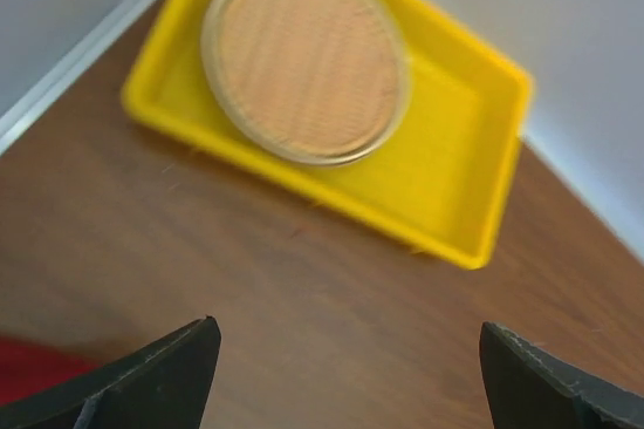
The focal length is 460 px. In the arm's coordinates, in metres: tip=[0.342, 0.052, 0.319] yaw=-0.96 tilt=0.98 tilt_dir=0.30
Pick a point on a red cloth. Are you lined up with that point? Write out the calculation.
Red cloth: pixel (26, 368)
Where the gripper would land if lowered straight down: (224, 304)
Offset right in the image ≈ -0.150 m
Offset up in the image ≈ -0.049 m
Image right, in the arm's axes = (cos(yaw), sin(yaw)) = (cos(-0.96), sin(-0.96)) = (0.574, -0.819)
Image up, in the arm's axes = (-sin(yaw), cos(yaw)) = (0.819, 0.574)
Move = offset right · image right + offset up · image up = -0.150 · (0.574, -0.819) + (-0.049) · (0.819, 0.574) = (-0.126, 0.095) m
Target = tip + move = (0.342, 0.052) + (-0.126, 0.095) = (0.216, 0.147) m
Distance to move = √((-0.126)² + 0.095²) = 0.158 m
Lined up (within 0.02 m)? 0.158 ≥ 0.02, so no
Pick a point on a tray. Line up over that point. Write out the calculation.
Tray: pixel (431, 188)
Where the gripper would land if lowered straight down: (224, 304)
Offset right in the image ≈ 0.226 m
Offset up in the image ≈ 0.131 m
Image right, in the arm's axes = (cos(yaw), sin(yaw)) = (cos(-0.96), sin(-0.96)) = (0.574, -0.819)
Image up, in the arm's axes = (-sin(yaw), cos(yaw)) = (0.819, 0.574)
Move = offset right · image right + offset up · image up = 0.226 · (0.574, -0.819) + 0.131 · (0.819, 0.574) = (0.237, -0.110) m
Target = tip + move = (0.342, 0.052) + (0.237, -0.110) = (0.579, -0.058) m
Distance to move = √(0.237² + (-0.110)²) = 0.261 m
Lined up already (within 0.02 m)? 0.261 ≥ 0.02, so no
